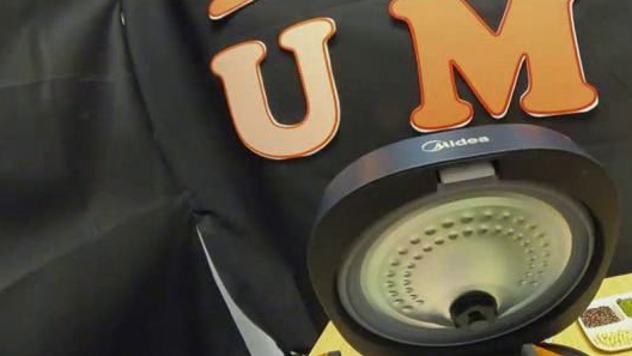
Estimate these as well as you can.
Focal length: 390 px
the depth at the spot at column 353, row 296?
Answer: 286 mm
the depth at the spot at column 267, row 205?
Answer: 963 mm
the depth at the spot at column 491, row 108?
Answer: 624 mm
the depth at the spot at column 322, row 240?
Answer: 236 mm
